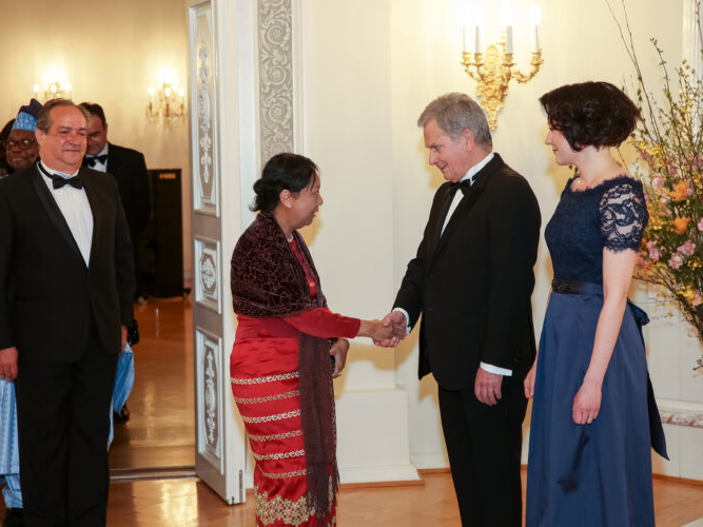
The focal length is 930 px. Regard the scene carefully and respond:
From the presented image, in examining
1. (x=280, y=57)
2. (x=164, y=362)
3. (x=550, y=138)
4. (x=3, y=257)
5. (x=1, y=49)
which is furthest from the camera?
(x=1, y=49)

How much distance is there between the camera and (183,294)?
12.6 meters

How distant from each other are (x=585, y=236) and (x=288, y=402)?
3.91 feet

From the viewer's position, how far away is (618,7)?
5200mm

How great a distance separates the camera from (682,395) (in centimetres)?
513

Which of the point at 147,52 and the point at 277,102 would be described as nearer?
the point at 277,102

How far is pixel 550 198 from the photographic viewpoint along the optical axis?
5406mm

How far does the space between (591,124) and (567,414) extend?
92 cm

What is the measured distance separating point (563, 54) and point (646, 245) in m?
1.87

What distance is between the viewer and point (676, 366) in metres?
5.14

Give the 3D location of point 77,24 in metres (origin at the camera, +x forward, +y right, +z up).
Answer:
(13.15, -3.88, 3.38)

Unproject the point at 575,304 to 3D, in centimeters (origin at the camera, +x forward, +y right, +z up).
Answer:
(300, 72, -13)

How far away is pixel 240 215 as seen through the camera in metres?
4.67

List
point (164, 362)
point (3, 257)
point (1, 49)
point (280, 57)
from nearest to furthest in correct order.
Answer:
point (3, 257), point (280, 57), point (164, 362), point (1, 49)

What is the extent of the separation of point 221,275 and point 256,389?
1.51 metres

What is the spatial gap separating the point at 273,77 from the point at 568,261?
2.32 metres

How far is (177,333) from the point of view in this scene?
1000cm

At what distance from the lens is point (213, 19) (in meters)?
4.62

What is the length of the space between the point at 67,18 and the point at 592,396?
12.0 meters

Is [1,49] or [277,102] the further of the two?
[1,49]

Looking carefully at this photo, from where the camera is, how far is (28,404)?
12.6 ft

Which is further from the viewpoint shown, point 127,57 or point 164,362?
point 127,57

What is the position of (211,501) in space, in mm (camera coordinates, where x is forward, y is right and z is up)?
(4803, -725, -1229)
